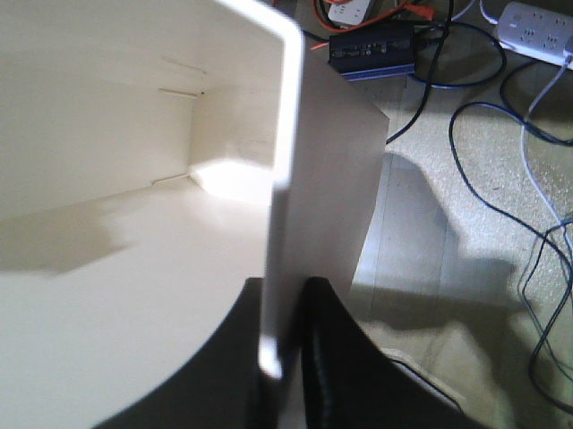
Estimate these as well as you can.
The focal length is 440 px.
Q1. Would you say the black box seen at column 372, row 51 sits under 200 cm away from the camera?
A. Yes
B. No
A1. A.

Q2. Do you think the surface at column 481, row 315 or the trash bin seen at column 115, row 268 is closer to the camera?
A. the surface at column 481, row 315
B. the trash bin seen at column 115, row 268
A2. B.

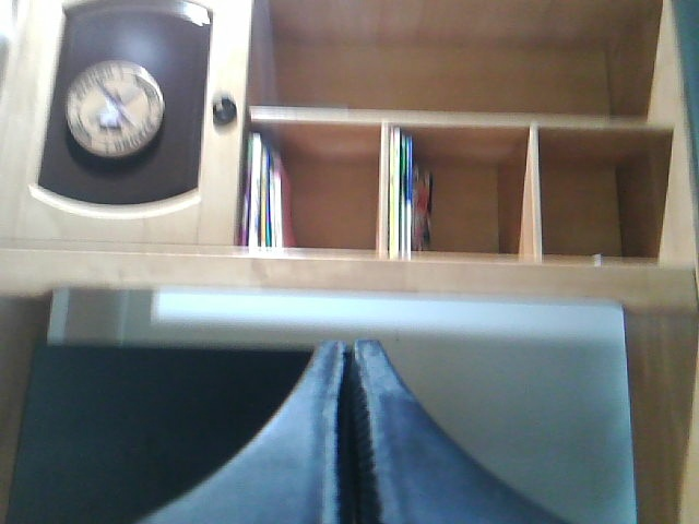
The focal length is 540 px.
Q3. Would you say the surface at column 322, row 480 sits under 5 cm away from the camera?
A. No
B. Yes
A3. A.

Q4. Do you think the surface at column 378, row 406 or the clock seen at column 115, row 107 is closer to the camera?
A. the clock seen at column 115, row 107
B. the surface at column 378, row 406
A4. B.

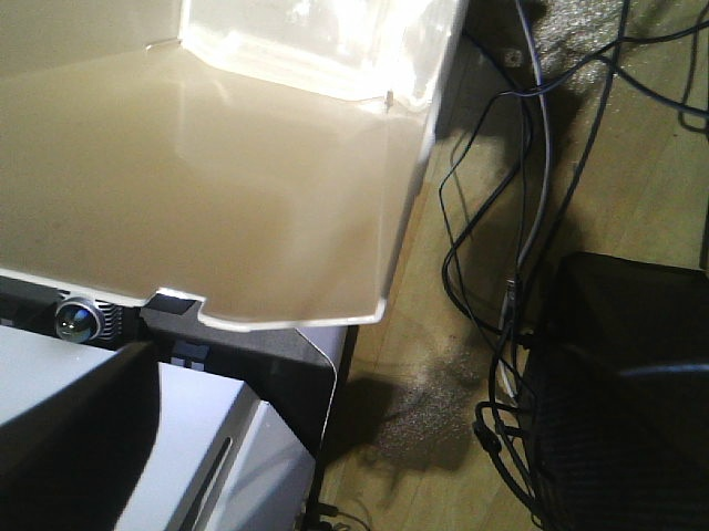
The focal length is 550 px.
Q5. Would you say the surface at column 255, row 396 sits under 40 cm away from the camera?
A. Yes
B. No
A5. B.

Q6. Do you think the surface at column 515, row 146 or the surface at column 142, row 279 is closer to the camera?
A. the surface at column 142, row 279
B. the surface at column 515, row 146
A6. A.

